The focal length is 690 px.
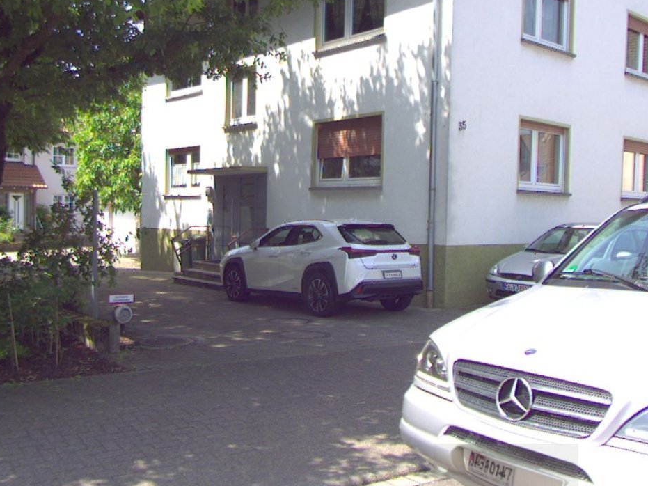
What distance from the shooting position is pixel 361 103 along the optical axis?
1333cm

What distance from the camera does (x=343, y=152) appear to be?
1387cm

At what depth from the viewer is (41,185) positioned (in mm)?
38789

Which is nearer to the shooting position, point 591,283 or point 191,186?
point 591,283

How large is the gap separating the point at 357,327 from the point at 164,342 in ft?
8.78

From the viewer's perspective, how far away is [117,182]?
27.2m

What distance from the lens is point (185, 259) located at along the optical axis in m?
18.1

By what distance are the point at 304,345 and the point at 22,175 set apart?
1331 inches

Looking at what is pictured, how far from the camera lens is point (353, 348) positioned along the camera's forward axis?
7.54 metres

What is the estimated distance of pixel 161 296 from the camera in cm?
1242

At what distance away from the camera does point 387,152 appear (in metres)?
12.9

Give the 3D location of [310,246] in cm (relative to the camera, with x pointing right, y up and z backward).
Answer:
(-23, -5, -1097)

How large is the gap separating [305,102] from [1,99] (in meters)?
6.66

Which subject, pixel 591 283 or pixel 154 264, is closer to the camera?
pixel 591 283

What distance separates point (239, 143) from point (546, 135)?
7046 mm

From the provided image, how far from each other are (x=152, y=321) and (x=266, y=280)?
2.85 meters

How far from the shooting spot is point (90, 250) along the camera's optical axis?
7884 mm

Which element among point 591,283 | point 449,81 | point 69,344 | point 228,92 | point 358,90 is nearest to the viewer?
point 591,283

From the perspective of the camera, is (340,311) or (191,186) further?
(191,186)

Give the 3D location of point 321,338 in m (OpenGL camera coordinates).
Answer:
(-0.04, -1.07, -8.02)

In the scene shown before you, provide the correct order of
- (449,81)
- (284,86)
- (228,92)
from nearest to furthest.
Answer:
(449,81)
(284,86)
(228,92)

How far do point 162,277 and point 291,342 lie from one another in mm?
9251

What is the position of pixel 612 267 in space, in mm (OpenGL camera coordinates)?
(1714, -134, -4328)
